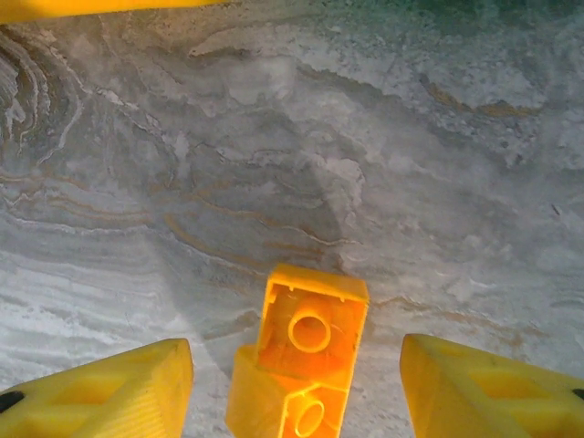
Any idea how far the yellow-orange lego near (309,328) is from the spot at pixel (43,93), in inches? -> 5.2 in
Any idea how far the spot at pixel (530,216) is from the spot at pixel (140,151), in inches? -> 5.6 in
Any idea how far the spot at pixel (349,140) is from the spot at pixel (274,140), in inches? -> 1.0 in
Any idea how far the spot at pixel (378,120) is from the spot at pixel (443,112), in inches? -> 0.8 in
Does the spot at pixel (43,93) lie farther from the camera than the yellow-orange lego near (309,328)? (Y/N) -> Y
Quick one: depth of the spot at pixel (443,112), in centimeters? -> 11.9 cm
